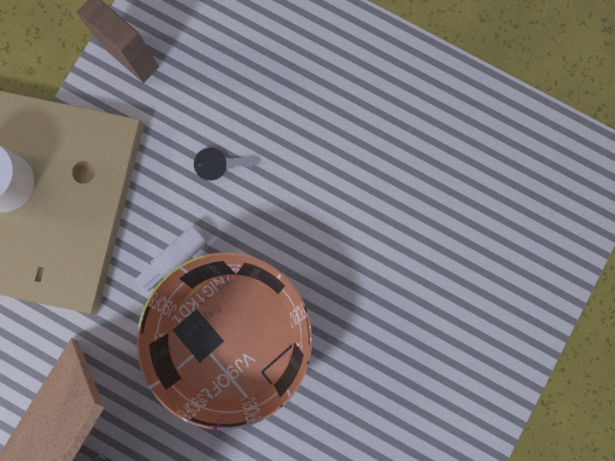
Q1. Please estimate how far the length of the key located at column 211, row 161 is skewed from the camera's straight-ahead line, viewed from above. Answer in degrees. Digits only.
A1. 67

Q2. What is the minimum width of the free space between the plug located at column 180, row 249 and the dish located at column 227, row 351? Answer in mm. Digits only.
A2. 13

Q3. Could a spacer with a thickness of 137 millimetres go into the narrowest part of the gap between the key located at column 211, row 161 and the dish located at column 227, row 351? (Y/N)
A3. N.

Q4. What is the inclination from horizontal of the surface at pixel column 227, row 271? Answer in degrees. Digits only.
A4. 68

